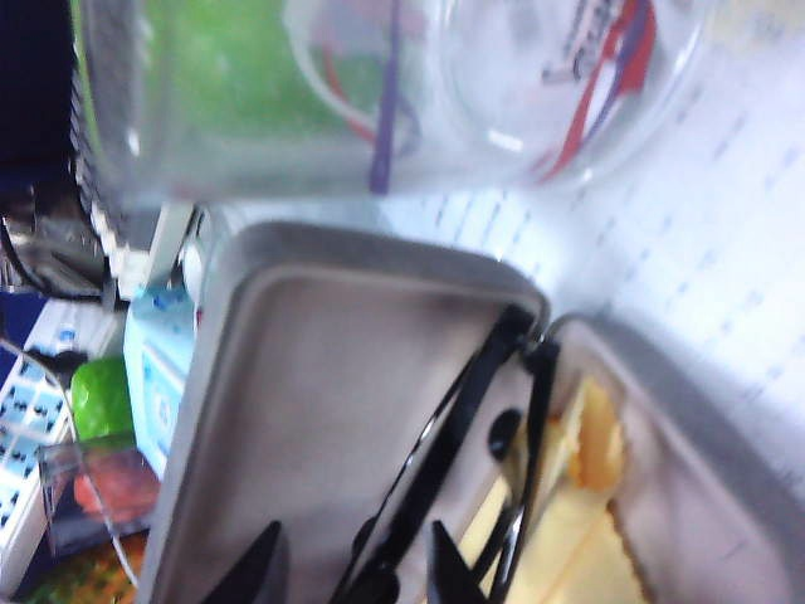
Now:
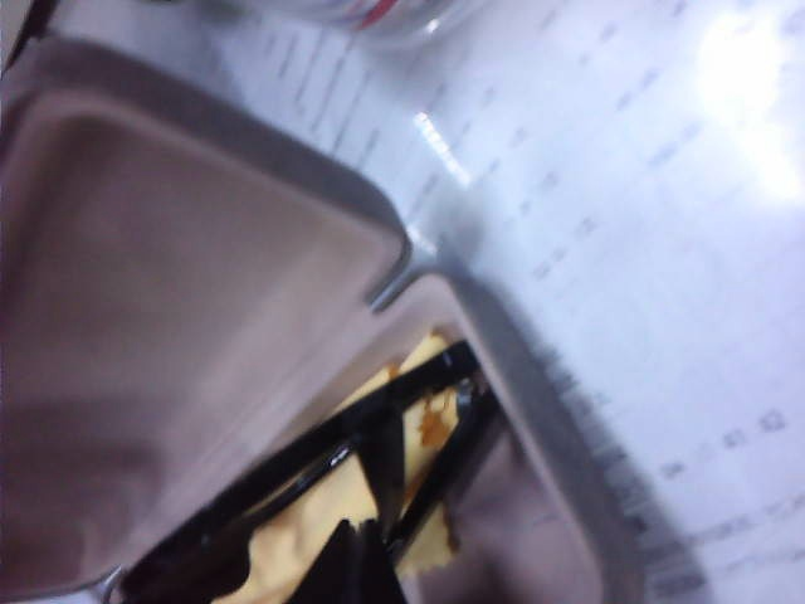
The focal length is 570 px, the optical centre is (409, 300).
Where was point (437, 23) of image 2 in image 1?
[591, 172]
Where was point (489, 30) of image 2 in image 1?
[648, 170]
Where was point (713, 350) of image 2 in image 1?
out of view
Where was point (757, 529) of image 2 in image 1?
out of view
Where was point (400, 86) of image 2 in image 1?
[562, 224]
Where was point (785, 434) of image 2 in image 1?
out of view
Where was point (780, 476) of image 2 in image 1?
out of view
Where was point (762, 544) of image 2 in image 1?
out of view
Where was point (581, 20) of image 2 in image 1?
[746, 153]
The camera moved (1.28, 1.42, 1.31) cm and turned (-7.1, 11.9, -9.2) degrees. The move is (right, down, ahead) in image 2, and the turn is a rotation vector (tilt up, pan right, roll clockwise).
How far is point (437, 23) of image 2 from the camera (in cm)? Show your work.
In image 1: (591, 172)
Lens distortion: small
With the camera's turn undone = (591, 172) rotated by (7.1, -11.9, 9.2) degrees = (494, 125)
Parallax in y = 125 - 23 = 102 px
Pixels from centre = 125 - 300 = -175 px
Depth = (focal length * move down - pixels from centre * move ahead) / parallax = (570 * 1.42 - (-175) * 1.31) / 102 = (809.4 - (-229.25)) / 102 = 1038.65 / 102 = 10.2 cm
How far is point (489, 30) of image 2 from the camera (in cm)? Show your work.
In image 1: (648, 170)
Lens distortion: small
With the camera's turn undone = (648, 170) rotated by (7.1, -11.9, 9.2) degrees = (546, 134)
Parallax in y = 134 - 30 = 104 px
Pixels from centre = 134 - 300 = -166 px
Depth = (focal length * move down - pixels from centre * move ahead) / parallax = (570 * 1.42 - (-166) * 1.31) / 104 = (809.4 - (-217.46)) / 104 = 1026.86 / 104 = 9.9 cm
